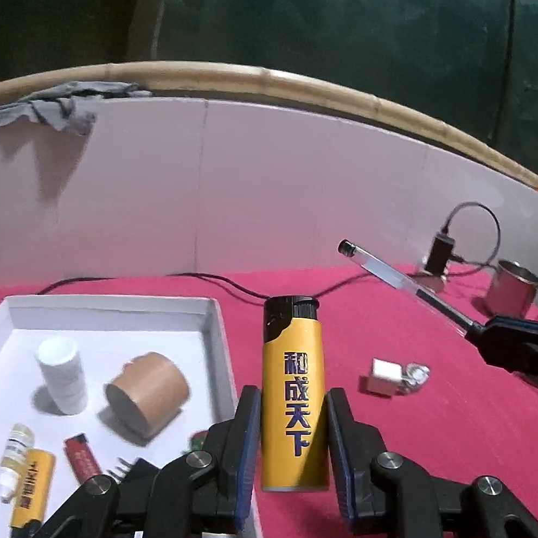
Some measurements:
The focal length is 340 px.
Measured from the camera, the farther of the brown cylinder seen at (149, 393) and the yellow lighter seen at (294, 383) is the brown cylinder.
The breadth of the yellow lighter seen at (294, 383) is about 0.022m.
